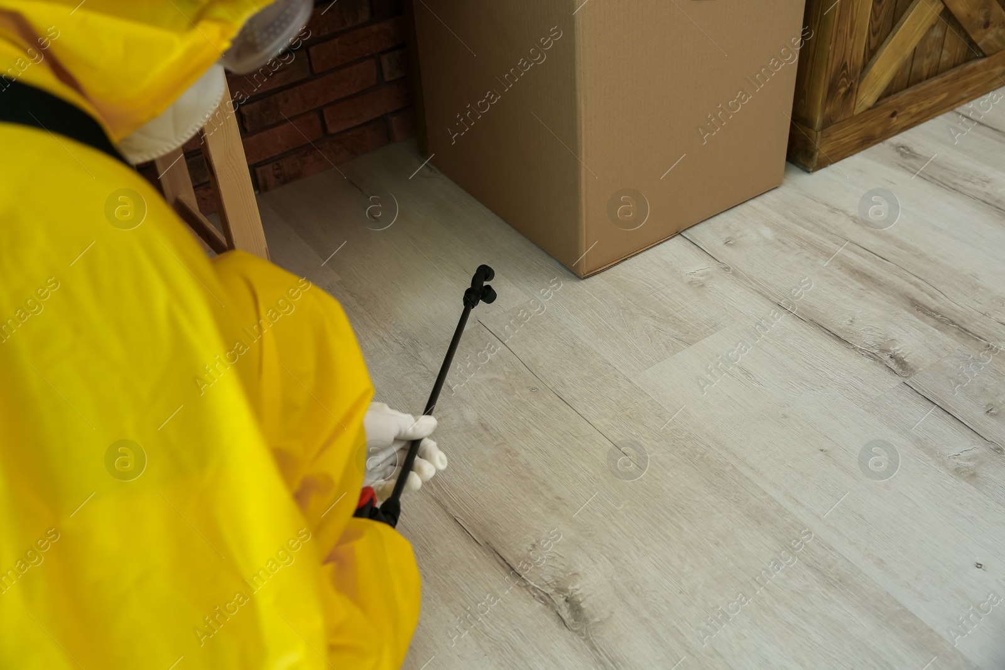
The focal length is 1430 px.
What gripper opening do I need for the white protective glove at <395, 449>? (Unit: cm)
Roughly 9.6 cm.
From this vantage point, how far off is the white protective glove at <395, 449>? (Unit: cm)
Roughly 150.8 cm.
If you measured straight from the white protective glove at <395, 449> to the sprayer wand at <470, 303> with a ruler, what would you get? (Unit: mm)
Roughly 239 mm.
